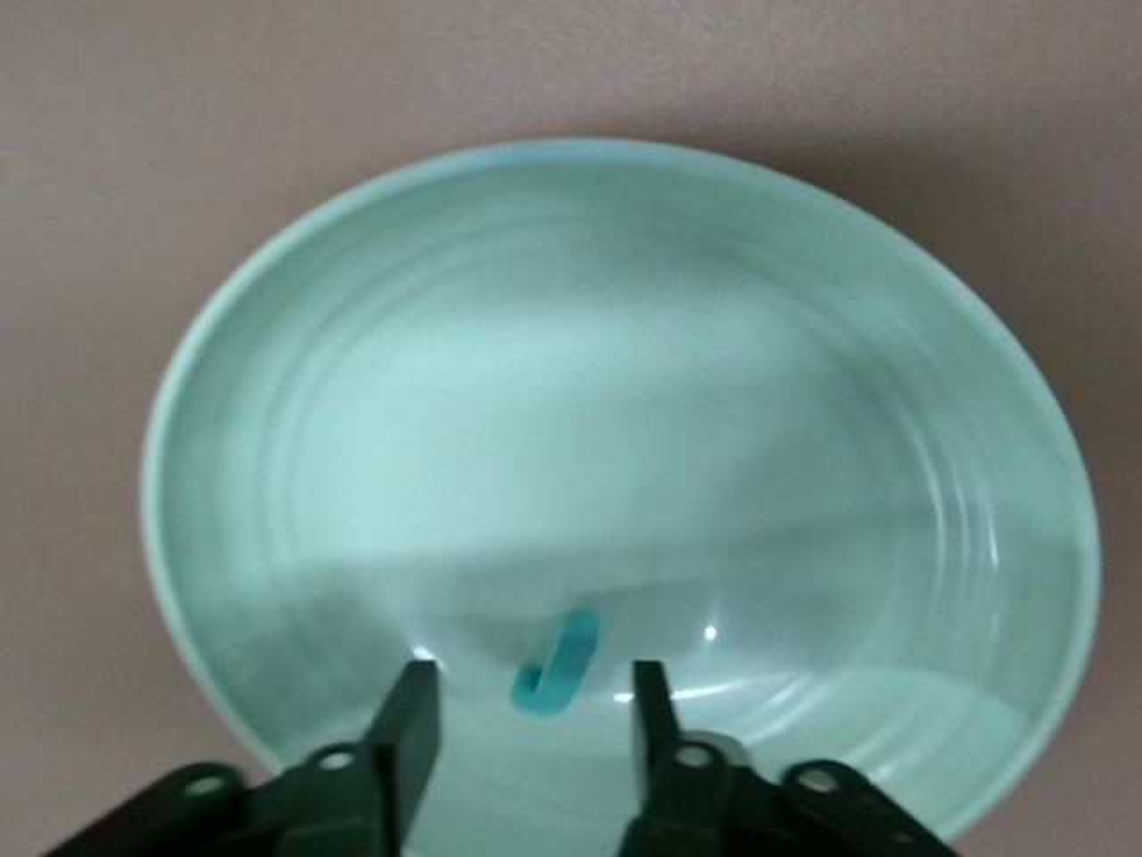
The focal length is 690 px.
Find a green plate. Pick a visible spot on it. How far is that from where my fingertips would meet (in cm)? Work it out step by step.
Where the fingertips would meet: at (533, 697), depth ≈ 16.4 cm
Green plate: at (607, 357), depth ≈ 14.1 cm
Ahead = object depth − fingertip depth = 14.1 − 16.4 = -2.3 cm
Right of the fingertips ≈ 1.7 cm
Down from the fingertips ≈ -7.8 cm
Total distance = √(ahead² + right² + down²) = √((-2.3)² + 1.7² + (-7.8)²) = 8.3 cm
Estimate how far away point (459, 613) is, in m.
0.176
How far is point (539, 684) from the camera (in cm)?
17.4
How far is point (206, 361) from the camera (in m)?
0.134
